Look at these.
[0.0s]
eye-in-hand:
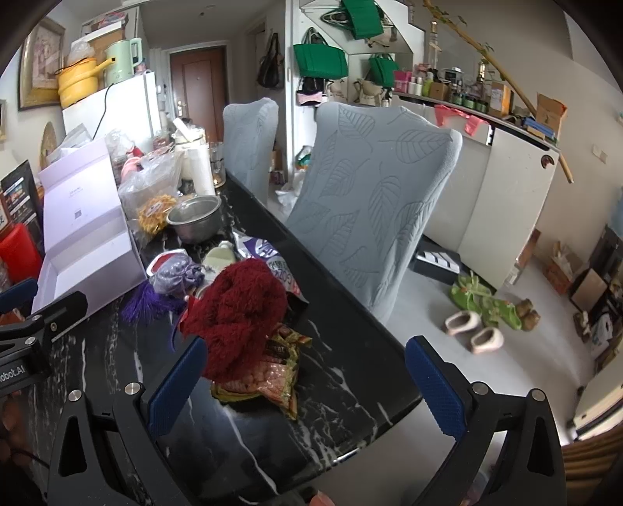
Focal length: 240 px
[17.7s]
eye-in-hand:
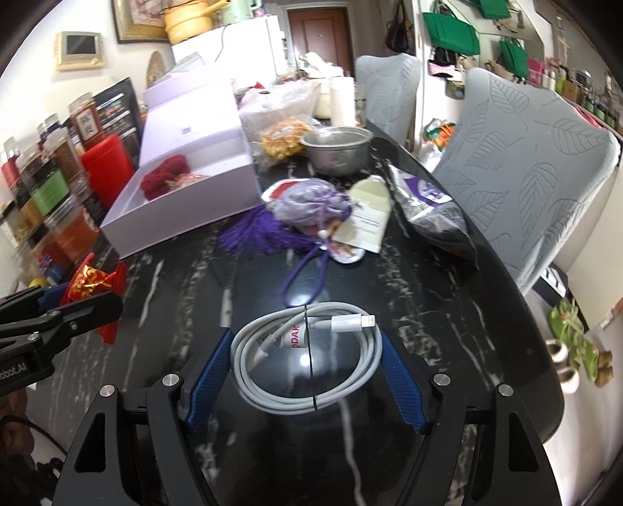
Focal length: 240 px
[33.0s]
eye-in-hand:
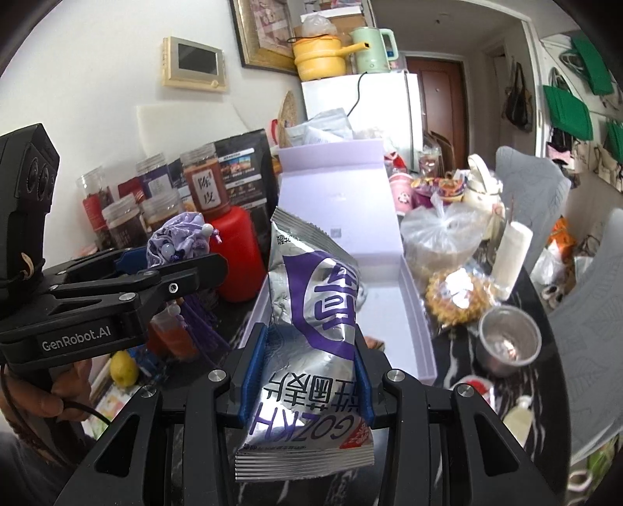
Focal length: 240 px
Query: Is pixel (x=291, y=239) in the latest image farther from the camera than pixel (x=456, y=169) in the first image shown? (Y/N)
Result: N.
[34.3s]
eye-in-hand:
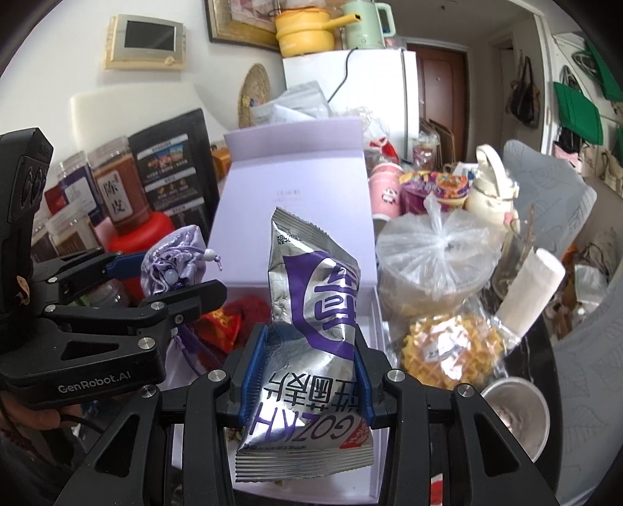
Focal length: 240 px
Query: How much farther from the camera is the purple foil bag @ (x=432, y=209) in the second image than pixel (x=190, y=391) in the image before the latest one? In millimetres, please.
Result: 120 millimeters.
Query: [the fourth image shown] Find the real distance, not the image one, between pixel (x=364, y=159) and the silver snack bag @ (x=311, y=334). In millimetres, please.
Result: 317 millimeters.
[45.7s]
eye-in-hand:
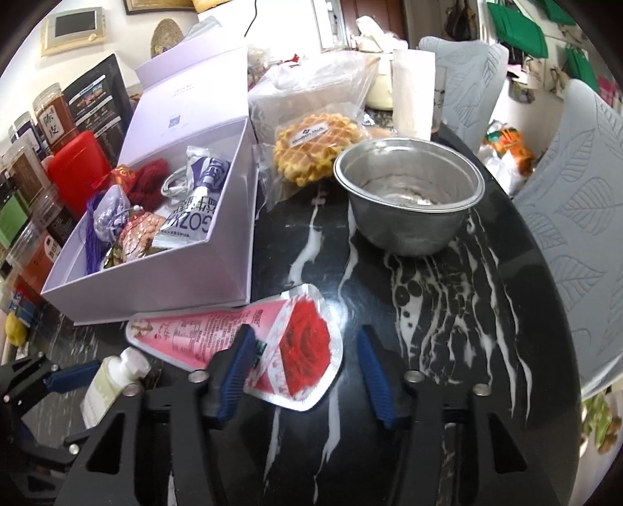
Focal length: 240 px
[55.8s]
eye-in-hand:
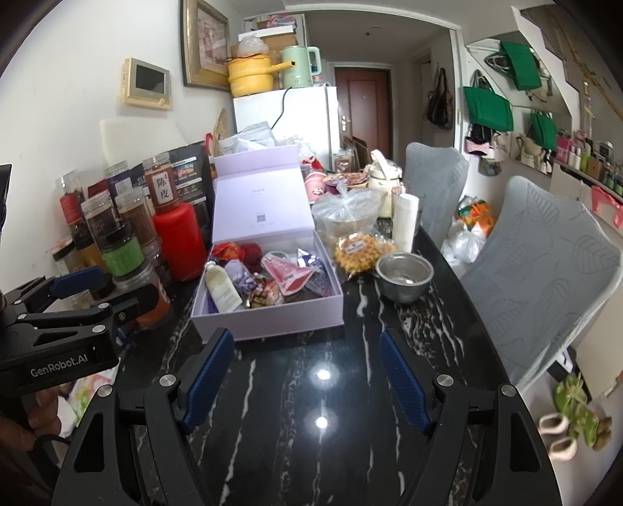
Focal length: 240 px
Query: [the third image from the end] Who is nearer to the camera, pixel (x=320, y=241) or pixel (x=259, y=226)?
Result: Pixel (x=320, y=241).
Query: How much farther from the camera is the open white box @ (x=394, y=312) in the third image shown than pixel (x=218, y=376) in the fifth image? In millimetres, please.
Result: 266 millimeters.
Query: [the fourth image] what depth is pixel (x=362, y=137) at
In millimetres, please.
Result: 326 millimeters.
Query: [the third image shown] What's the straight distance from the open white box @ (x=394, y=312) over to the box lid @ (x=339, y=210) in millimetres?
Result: 201 millimeters.
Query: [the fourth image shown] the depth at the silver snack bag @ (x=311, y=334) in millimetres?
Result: 92 millimeters.
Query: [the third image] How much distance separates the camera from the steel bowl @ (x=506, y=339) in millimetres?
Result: 239 millimeters.
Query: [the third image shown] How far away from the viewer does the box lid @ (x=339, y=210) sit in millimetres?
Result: 423 millimeters.
